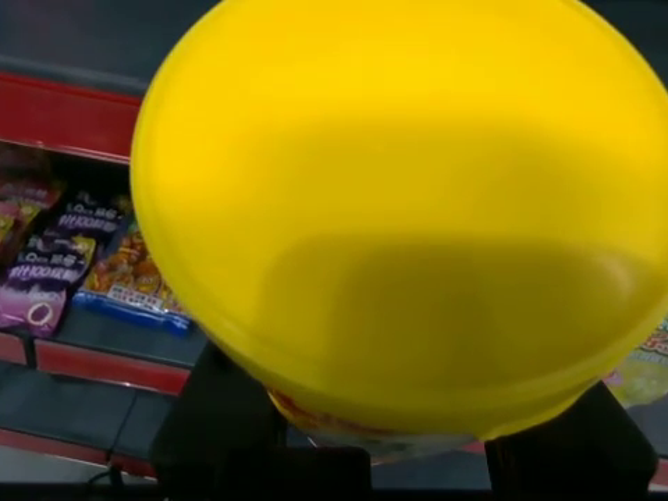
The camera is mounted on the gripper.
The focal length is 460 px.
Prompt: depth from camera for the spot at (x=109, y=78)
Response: about 27.3 cm

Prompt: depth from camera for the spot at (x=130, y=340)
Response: about 60.5 cm

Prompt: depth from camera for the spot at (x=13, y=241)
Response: about 66.6 cm

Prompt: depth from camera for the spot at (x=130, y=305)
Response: about 61.1 cm

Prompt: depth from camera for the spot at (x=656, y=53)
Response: about 37.2 cm

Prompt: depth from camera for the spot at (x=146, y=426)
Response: about 90.9 cm

